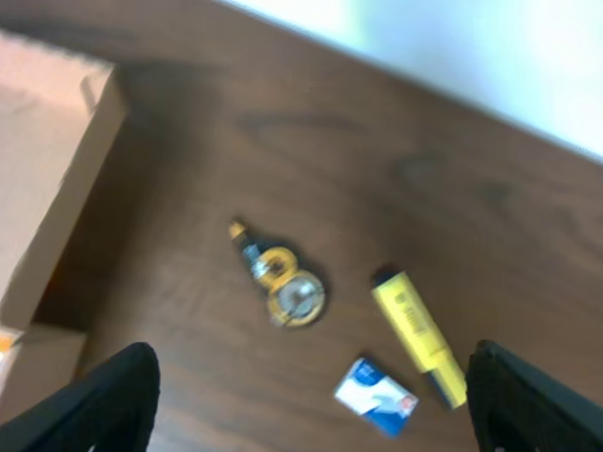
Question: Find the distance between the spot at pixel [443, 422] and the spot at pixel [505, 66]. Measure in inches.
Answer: 11.6

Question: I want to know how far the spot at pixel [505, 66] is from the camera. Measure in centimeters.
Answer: 34.0

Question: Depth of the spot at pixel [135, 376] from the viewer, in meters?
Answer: 0.084

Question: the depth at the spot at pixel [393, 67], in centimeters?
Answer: 38.2

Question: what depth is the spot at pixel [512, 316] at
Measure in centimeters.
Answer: 34.7

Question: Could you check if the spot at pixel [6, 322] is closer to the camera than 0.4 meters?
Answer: yes

